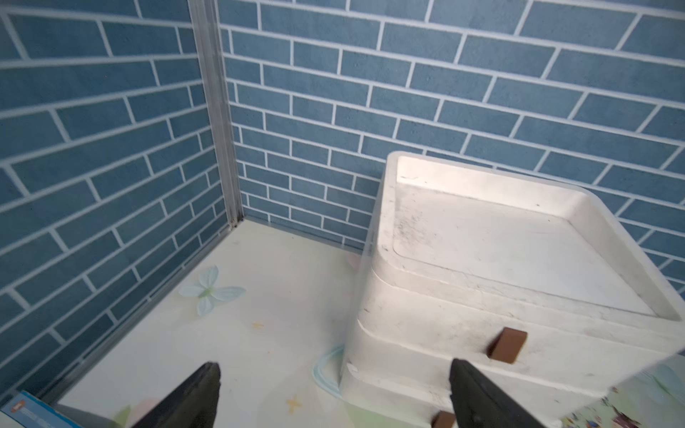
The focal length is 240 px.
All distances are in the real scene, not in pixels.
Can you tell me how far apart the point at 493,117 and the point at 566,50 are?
105mm

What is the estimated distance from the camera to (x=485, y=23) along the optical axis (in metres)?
0.342

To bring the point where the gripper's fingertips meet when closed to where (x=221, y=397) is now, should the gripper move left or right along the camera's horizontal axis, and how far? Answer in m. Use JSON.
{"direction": "left", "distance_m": 0.157}

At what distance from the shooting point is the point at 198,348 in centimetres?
38.0

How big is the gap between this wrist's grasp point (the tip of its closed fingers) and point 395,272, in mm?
120

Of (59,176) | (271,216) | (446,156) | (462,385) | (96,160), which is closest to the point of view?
(462,385)

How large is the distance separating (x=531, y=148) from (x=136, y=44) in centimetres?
64.8

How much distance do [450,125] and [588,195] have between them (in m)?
0.212

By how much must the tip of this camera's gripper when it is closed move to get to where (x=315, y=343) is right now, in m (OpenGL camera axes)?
(-0.032, -0.130, -0.312)

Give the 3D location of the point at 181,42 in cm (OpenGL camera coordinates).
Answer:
(-27.0, 30.9, -42.4)

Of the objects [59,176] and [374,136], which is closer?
[59,176]

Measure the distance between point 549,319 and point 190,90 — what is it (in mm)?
622

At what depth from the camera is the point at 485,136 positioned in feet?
1.367

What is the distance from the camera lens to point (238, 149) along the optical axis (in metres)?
0.580

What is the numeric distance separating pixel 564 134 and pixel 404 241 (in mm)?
363

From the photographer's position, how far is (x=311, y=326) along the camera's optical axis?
1.408 ft

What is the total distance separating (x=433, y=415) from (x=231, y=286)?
15.43 inches

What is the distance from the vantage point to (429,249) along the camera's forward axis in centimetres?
24.3

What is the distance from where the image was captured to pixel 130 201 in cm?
41.8

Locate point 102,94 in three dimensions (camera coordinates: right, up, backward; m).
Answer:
(-0.327, 0.179, -0.338)

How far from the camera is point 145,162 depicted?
0.424 metres

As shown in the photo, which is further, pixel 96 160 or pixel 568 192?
pixel 96 160

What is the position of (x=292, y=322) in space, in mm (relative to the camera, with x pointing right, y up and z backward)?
(-75, -156, -431)

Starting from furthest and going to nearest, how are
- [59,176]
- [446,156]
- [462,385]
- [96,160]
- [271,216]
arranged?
[271,216] → [446,156] → [96,160] → [59,176] → [462,385]

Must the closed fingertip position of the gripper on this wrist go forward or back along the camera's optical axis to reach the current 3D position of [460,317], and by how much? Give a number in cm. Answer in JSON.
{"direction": "forward", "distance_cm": 11.7}

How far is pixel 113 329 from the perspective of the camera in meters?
0.437
